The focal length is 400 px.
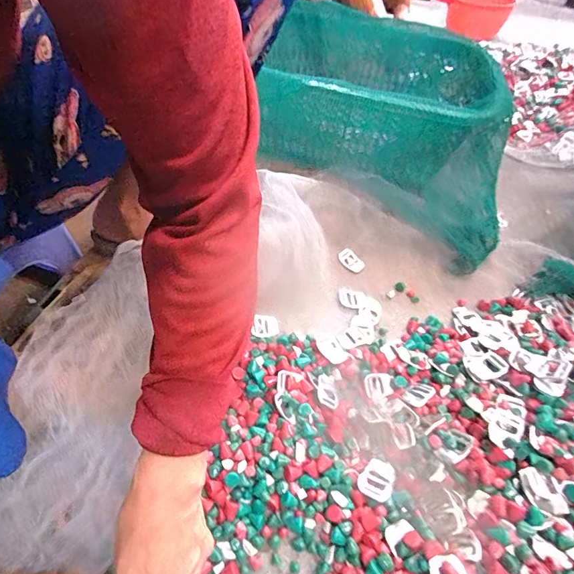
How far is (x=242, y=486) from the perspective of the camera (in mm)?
386

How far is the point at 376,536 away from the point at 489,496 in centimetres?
10.8

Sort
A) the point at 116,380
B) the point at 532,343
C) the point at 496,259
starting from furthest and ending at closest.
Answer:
1. the point at 496,259
2. the point at 532,343
3. the point at 116,380

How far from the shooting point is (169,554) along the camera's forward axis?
0.936 feet

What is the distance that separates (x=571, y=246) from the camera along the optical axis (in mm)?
741

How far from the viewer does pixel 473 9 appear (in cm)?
129.5

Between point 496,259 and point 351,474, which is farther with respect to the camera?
point 496,259

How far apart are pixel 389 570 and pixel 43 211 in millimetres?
475

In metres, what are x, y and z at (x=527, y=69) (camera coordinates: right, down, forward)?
(0.563, -0.512, 1.026)

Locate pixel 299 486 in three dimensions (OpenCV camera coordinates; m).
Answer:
(0.011, 0.200, 0.401)

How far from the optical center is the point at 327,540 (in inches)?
14.98

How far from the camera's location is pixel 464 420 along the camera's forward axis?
0.454 meters

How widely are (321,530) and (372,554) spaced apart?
50mm

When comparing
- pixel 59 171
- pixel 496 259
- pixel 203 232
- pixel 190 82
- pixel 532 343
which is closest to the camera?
pixel 190 82

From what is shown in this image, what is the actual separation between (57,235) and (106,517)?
0.395 metres

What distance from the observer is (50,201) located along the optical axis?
1.302ft

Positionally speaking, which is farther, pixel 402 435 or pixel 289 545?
pixel 402 435

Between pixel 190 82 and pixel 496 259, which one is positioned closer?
pixel 190 82

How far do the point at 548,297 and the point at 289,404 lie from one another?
431mm

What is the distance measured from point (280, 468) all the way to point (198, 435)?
0.527 feet

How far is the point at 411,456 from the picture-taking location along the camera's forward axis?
1.410ft

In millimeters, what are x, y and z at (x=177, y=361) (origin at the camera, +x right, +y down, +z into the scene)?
(-74, 50, 263)

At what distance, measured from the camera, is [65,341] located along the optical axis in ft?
0.983
